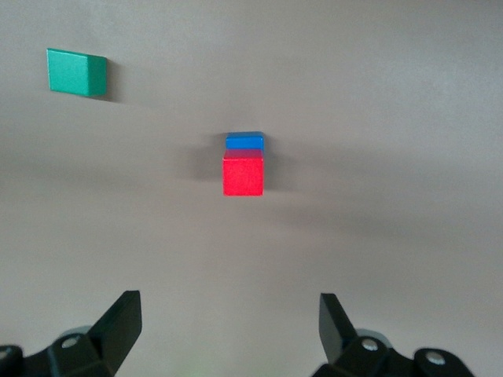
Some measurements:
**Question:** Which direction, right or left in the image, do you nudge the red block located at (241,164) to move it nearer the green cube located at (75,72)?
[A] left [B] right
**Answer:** A

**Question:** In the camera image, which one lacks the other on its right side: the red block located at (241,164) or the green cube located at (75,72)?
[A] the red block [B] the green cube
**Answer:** A

